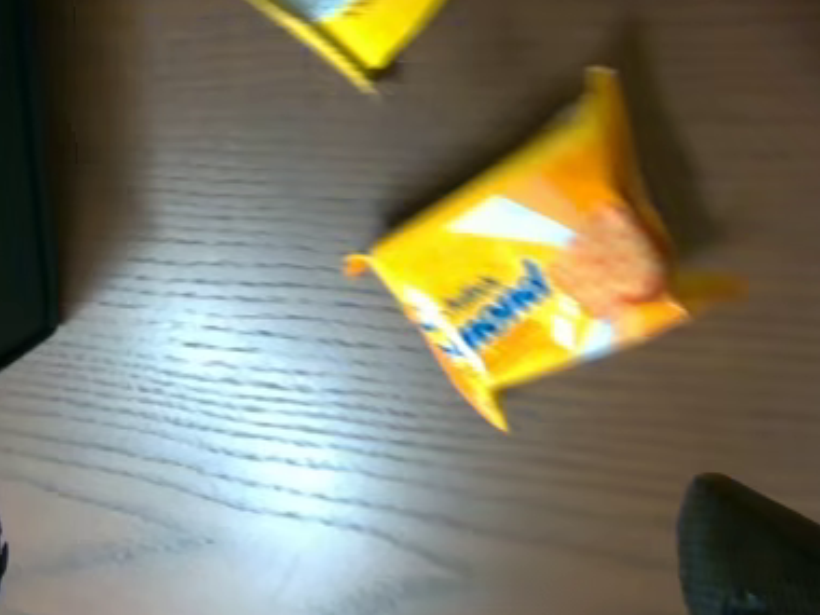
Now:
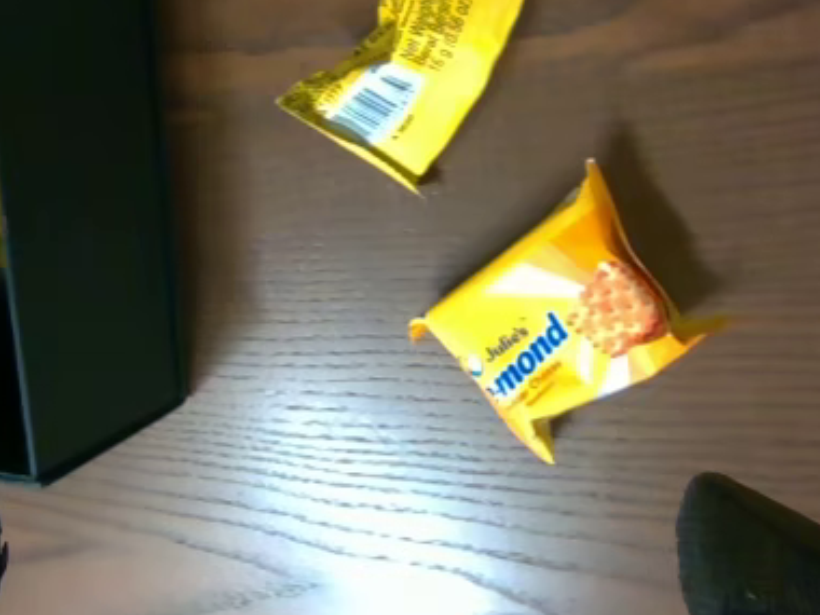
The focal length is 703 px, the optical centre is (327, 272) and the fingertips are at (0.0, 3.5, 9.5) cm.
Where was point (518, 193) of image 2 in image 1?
[497, 102]
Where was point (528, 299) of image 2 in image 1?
[502, 242]
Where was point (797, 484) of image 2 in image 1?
[760, 458]
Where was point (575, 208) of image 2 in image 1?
[573, 131]
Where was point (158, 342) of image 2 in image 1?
[17, 263]
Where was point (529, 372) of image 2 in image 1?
[495, 330]
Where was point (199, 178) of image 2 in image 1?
[77, 46]
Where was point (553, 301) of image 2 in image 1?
[533, 246]
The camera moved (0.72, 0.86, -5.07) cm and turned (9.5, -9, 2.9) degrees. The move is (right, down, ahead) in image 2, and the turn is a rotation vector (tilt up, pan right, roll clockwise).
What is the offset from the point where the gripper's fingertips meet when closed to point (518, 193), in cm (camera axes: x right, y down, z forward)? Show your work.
Same point in image 1: (497, 102)
Lens distortion: small
Without the rotation = (497, 102) rotated by (-9.5, 9, -2.9) degrees = (607, 205)
Disparity in x = 607 − 518 = 89 px
Pixels from centre = 607 − 327 = 280 px
Depth = (focal length × move right − pixels from centre × move ahead) / disparity = (703 × 0.72 − 280 × (-5.07)) / 89 = (506.16 − (-1419.6)) / 89 = 1925.76 / 89 = 21.6 cm
Right of the camera = (x − centre x) × depth / focal length = (518 − 327) × 21.6 / 703 = 5.9 cm
Down from the camera = (y − centre y) × depth / focal length = (193 − 272) × 21.6 / 703 = -2.4 cm
Offset = (right, down, depth) − fingertips = (5.9, -2.4, 21.6) − (0.0, 3.5, 9.5) = (5.9, -5.9, 12.1) cm
Between the fingers? no
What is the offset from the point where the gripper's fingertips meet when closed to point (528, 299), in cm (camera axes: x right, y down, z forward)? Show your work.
Same point in image 1: (502, 242)
Lens distortion: small
Without the rotation = (502, 242) rotated by (-9.5, 9, -2.9) degrees = (628, 348)
Disparity in x = 628 − 528 = 100 px
Pixels from centre = 628 − 327 = 301 px
Depth = (focal length × move right − pixels from centre × move ahead) / disparity = (703 × 0.72 − 301 × (-5.07)) / 100 = (506.16 − (-1526.07)) / 100 = 2032.23 / 100 = 20.3 cm
Right of the camera = (x − centre x) × depth / focal length = (528 − 327) × 20.3 / 703 = 5.8 cm
Down from the camera = (y − centre y) × depth / focal length = (299 − 272) × 20.3 / 703 = 0.8 cm
Offset = (right, down, depth) − fingertips = (5.8, 0.8, 20.3) − (0.0, 3.5, 9.5) = (5.8, -2.7, 10.8) cm
Between the fingers? no
